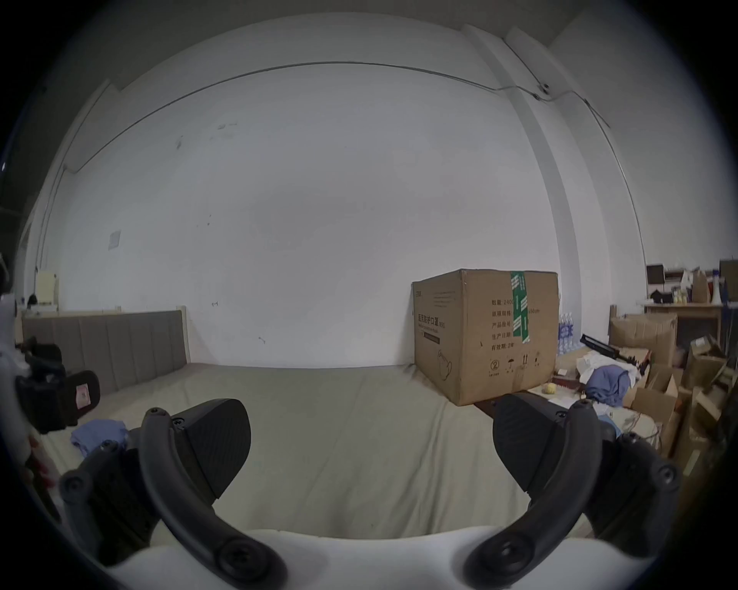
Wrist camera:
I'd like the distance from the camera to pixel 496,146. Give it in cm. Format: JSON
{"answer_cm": 144.8}

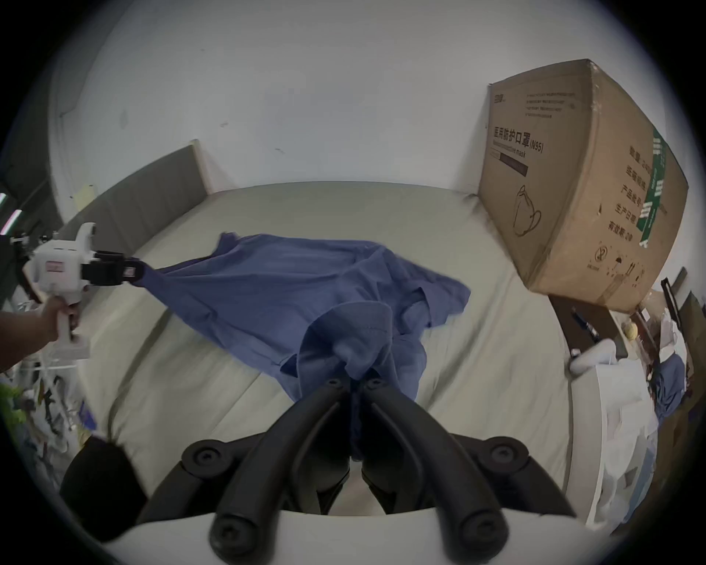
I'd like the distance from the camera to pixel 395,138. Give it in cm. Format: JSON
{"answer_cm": 72.0}

